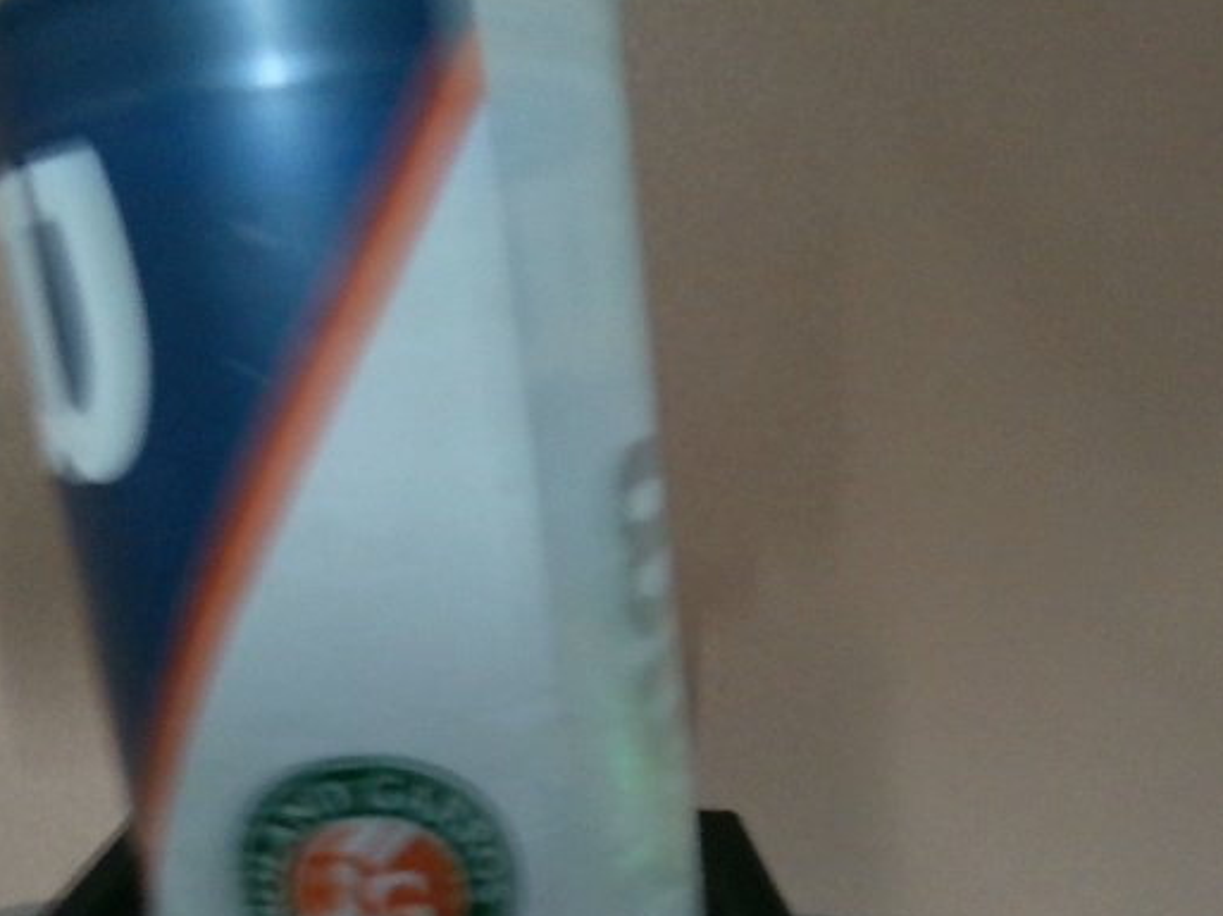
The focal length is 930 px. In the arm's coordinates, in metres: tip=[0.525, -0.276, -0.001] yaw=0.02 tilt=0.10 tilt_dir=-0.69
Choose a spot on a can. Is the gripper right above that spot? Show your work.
Can: pixel (313, 184)
Spot straight below the gripper: (439, 849)
Gap right in the image ≈ -0.009 m
Gap up in the image ≈ 0.102 m
Image right, in the arm's axes = (cos(yaw), sin(yaw)) = (cos(0.02), sin(0.02)) = (1.000, 0.020)
Image up, in the arm's axes = (-sin(yaw), cos(yaw)) = (-0.020, 1.000)
Move = gap right × image right + gap up × image up = -0.009 × (1.000, 0.020) + 0.102 × (-0.020, 1.000) = (-0.011, 0.102) m
Target = tip + move = (0.525, -0.276) + (-0.011, 0.102) = (0.514, -0.174) m
Length of the move = √((-0.011)² + 0.102²) = 0.103 m
Lined up (within 0.02 m)? 0.103 ≥ 0.02, so no
